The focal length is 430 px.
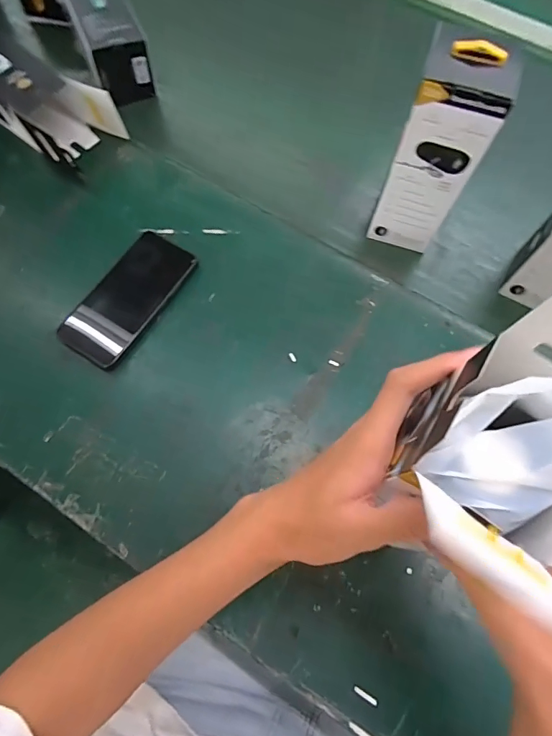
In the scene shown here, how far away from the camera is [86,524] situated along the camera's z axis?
395mm

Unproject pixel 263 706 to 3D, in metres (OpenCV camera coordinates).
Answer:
(-0.013, 0.340, 0.421)

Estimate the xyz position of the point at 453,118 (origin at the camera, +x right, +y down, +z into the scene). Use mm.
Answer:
(153, -216, 375)

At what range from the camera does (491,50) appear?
0.357 metres

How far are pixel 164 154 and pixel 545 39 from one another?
67.7 centimetres

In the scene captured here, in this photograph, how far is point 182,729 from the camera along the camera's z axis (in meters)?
0.389

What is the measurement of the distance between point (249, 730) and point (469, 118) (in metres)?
0.591

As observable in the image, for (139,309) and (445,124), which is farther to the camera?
(139,309)

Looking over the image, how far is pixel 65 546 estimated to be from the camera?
1081mm

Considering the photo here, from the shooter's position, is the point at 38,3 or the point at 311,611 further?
the point at 38,3

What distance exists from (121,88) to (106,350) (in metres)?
0.397

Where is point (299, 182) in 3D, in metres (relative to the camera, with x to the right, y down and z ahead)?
(0.042, -0.334, 0.773)

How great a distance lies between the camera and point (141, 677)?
30.7 centimetres

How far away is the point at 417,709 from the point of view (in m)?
0.352

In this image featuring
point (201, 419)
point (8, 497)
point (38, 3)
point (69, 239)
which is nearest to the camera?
point (201, 419)

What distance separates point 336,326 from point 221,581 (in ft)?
0.964

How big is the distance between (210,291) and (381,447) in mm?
310

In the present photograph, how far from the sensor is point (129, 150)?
22.40 inches

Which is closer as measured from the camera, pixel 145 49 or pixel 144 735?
pixel 144 735

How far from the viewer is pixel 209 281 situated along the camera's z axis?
0.493m

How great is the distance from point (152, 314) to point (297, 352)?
0.547 ft

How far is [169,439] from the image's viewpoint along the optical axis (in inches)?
16.86

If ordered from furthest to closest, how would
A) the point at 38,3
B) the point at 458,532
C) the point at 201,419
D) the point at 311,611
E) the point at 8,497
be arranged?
the point at 8,497 > the point at 38,3 > the point at 201,419 > the point at 311,611 > the point at 458,532
